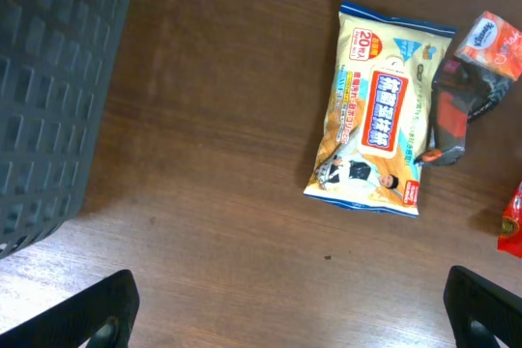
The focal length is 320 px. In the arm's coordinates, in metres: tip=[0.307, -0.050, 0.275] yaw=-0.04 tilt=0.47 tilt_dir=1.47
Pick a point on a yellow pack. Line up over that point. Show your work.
Yellow pack: at (364, 179)
Spot straight below the gripper: (285, 205)
Error right in the picture ≈ 0.089 m
Error up in the picture ≈ 0.032 m
Picture right, in the arm's axes = (cos(yaw), sin(yaw)) = (cos(-0.04), sin(-0.04)) = (0.999, -0.040)
Picture up, in the arm's axes = (-sin(yaw), cos(yaw)) = (0.040, 0.999)
Move = error right × picture right + error up × picture up = 0.089 × (0.999, -0.040) + 0.032 × (0.040, 0.999) = (0.090, 0.028) m
Goal = tip + move = (0.307, -0.050) + (0.090, 0.028) = (0.397, -0.022) m
Distance to move = √(0.090² + 0.028²) = 0.094 m
Already lined up (within 0.02 m)? 0.094 ≥ 0.02, so no
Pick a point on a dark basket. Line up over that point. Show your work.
Dark basket: at (51, 38)
Spot straight below the gripper: (285, 205)
Error right in the picture ≈ -0.187 m
Error up in the picture ≈ 0.141 m
Picture right, in the arm's axes = (cos(yaw), sin(yaw)) = (cos(-0.04), sin(-0.04)) = (0.999, -0.040)
Picture up, in the arm's axes = (-sin(yaw), cos(yaw)) = (0.040, 0.999)
Move = error right × picture right + error up × picture up = -0.187 × (0.999, -0.040) + 0.141 × (0.040, 0.999) = (-0.181, 0.148) m
Goal = tip + move = (0.307, -0.050) + (-0.181, 0.148) = (0.126, 0.098) m
Distance to move = √((-0.181)² + 0.148²) = 0.234 m
Already lined up (within 0.02 m)? 0.234 ≥ 0.02, so no
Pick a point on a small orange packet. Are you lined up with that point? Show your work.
Small orange packet: at (496, 47)
Spot straight below the gripper: (285, 205)
Error right in the picture ≈ 0.241 m
Error up in the picture ≈ 0.185 m
Picture right, in the arm's axes = (cos(yaw), sin(yaw)) = (cos(-0.04), sin(-0.04)) = (0.999, -0.040)
Picture up, in the arm's axes = (-sin(yaw), cos(yaw)) = (0.040, 0.999)
Move = error right × picture right + error up × picture up = 0.241 × (0.999, -0.040) + 0.185 × (0.040, 0.999) = (0.248, 0.175) m
Goal = tip + move = (0.307, -0.050) + (0.248, 0.175) = (0.555, 0.125) m
Distance to move = √(0.248² + 0.175²) = 0.304 m
Lined up (within 0.02 m)? 0.304 ≥ 0.02, so no
